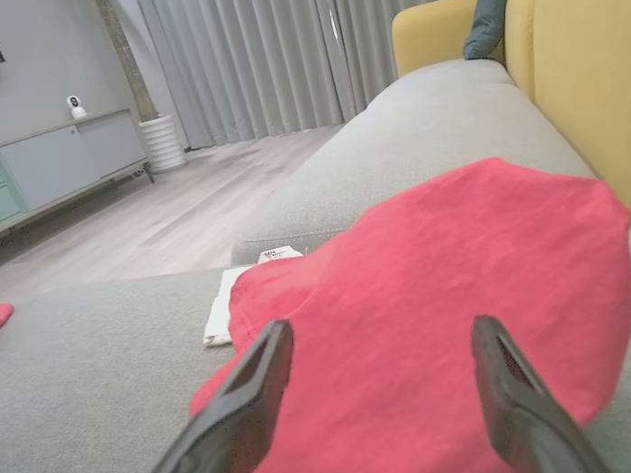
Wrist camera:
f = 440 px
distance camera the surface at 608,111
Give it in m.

0.593 m

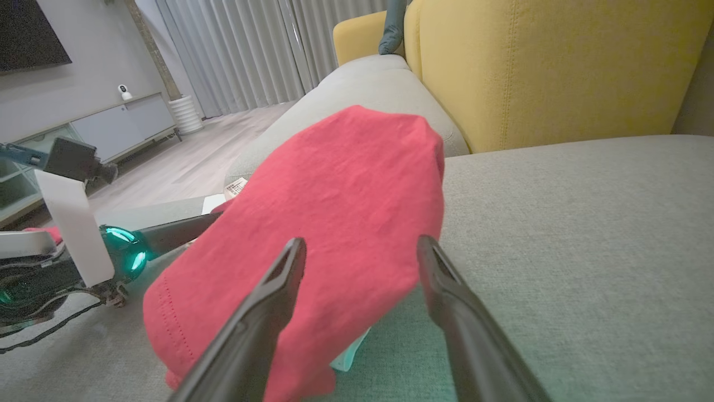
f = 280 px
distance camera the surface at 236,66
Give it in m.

3.377 m

